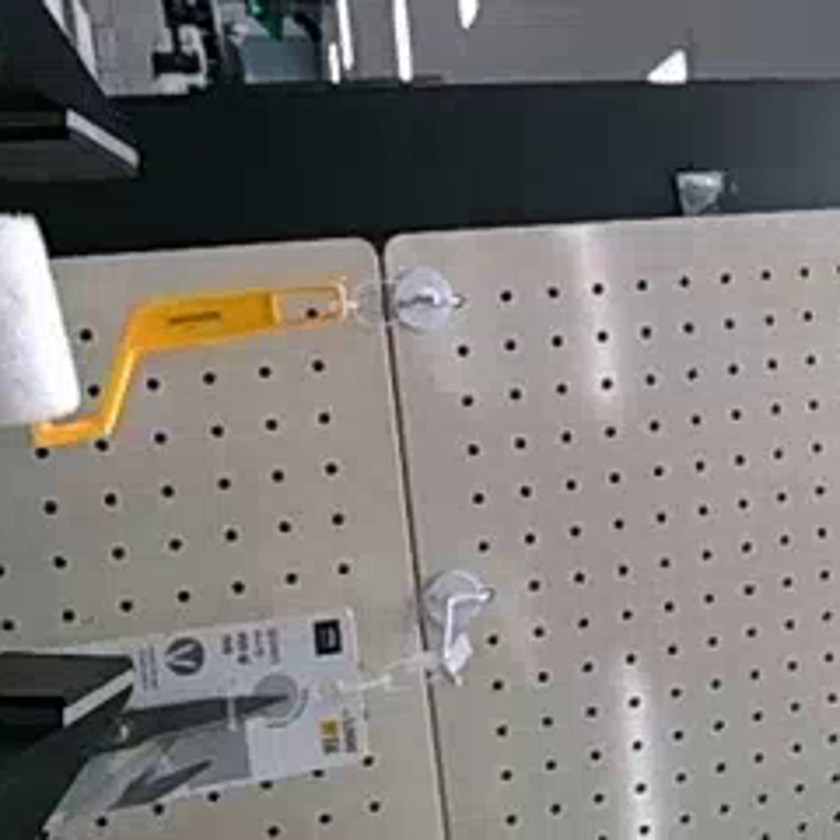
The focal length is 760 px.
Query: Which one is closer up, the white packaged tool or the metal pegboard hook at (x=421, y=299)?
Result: The white packaged tool.
